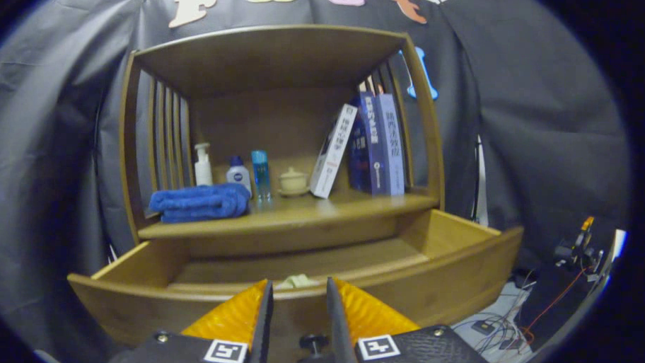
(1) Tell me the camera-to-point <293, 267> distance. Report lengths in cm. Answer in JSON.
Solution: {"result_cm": 38.5}
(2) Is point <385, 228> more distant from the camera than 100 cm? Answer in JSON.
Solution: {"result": false}
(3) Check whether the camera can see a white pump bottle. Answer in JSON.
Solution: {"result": true}
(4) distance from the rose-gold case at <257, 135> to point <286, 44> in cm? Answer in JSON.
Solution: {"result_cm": null}
